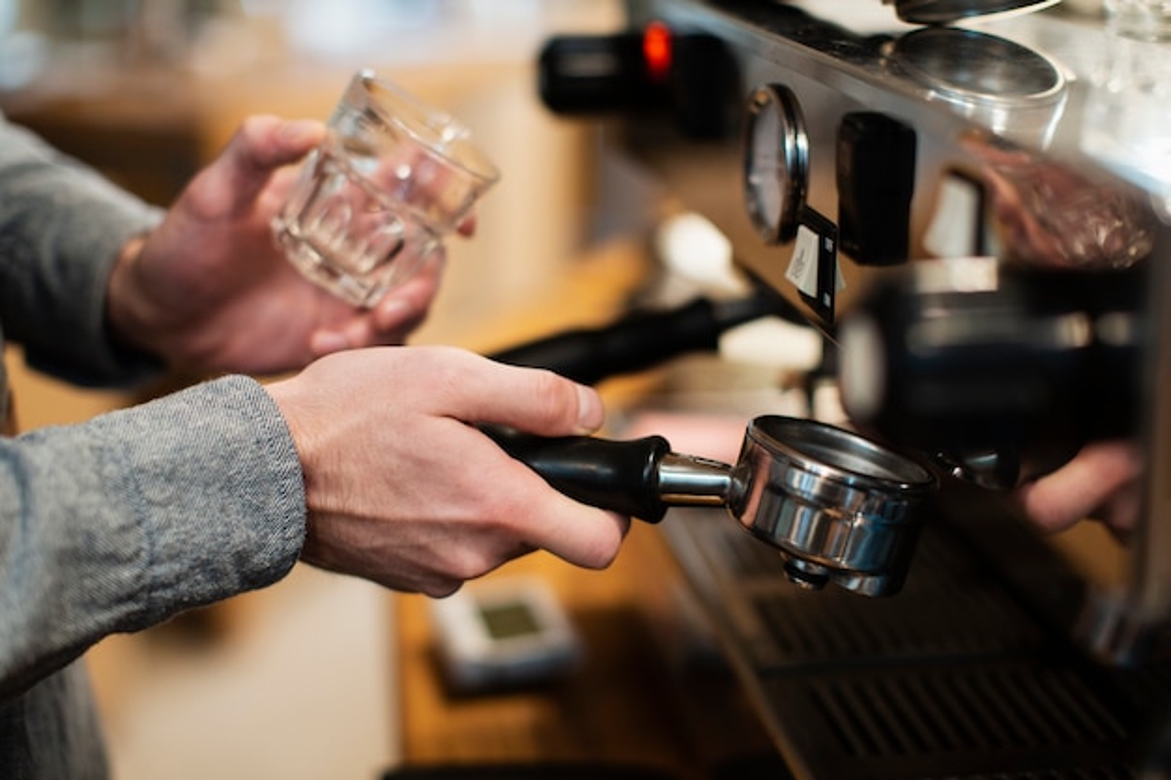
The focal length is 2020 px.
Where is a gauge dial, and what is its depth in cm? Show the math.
Pixel: (775, 161)
Opposite edges: (775, 85), (775, 242)
Size in pixels = 242 - 85 = 157 px
Real size ≈ 5.8 cm
Distance = focal length · real size / size in pixels = 2020 · 5.8 / 157 = 74.6 cm
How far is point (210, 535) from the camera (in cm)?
69.3
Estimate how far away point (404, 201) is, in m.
0.88
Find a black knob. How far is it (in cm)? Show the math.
Pixel: (997, 367)
Opposite edges: (840, 375), (1140, 360)
Size in pixels = √((1140 - 840)² + (375 - 360)²) = 300 px
Real size ≈ 8.7 cm
Distance = focal length · real size / size in pixels = 2020 · 8.7 / 300 = 58.6 cm
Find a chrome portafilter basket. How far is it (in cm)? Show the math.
Pixel: (762, 494)
Opposite edges: (489, 431), (919, 520)
Size in pixels = √((919 - 489)² + (520 - 431)²) = 439 px
Real size ≈ 14.5 cm
Distance = focal length · real size / size in pixels = 2020 · 14.5 / 439 = 66.7 cm
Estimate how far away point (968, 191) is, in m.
0.64
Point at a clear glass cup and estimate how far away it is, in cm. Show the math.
Pixel: (380, 191)
Opposite edges: (315, 281), (438, 111)
Size in pixels = √((438 - 315)² + (281 - 111)²) = 210 px
Real size ≈ 9.2 cm
Distance = focal length · real size / size in pixels = 2020 · 9.2 / 210 = 88.5 cm
